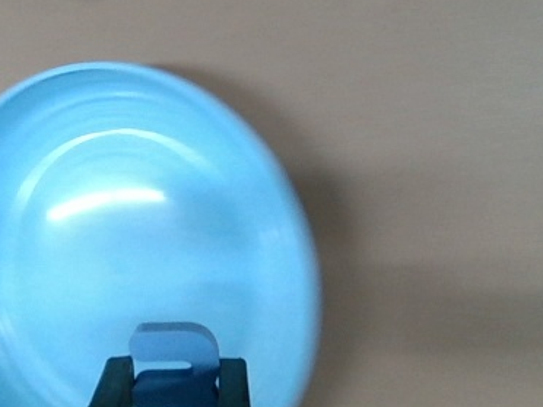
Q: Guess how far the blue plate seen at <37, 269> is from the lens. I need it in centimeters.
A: 28.3
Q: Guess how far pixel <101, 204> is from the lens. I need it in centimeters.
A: 26.9
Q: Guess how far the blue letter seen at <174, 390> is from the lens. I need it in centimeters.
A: 14.2
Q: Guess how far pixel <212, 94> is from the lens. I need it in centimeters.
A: 25.1
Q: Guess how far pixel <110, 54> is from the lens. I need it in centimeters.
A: 26.3
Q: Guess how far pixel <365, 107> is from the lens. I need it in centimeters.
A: 23.4
